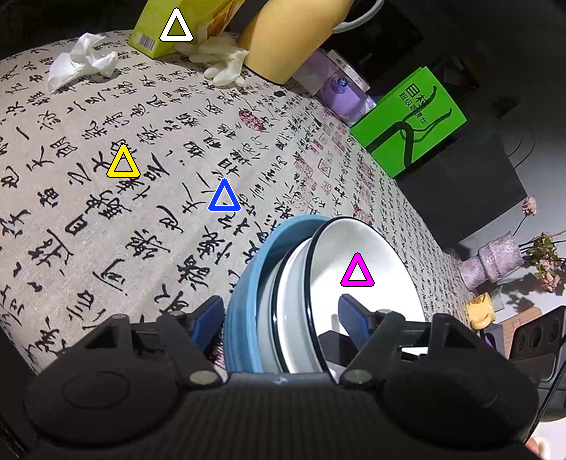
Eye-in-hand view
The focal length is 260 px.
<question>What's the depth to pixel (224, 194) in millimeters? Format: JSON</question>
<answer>{"value_mm": 221}</answer>
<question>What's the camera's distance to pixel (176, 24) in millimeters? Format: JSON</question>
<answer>{"value_mm": 232}</answer>
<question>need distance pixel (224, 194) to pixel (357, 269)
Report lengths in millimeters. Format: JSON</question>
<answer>{"value_mm": 124}</answer>
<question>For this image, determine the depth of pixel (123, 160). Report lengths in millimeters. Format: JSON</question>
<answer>{"value_mm": 169}</answer>
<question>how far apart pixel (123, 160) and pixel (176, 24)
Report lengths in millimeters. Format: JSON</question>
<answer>{"value_mm": 216}</answer>
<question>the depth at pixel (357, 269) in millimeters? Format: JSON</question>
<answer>{"value_mm": 185}</answer>
